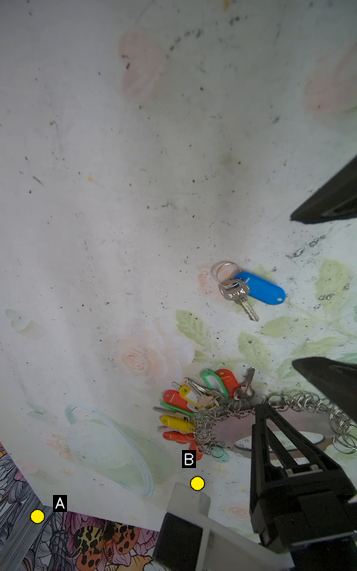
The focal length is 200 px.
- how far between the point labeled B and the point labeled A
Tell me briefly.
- Close to 51.1cm.
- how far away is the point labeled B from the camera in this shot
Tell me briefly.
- 36.3cm from the camera.
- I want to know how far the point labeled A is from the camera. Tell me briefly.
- I'd estimate 54.4cm.
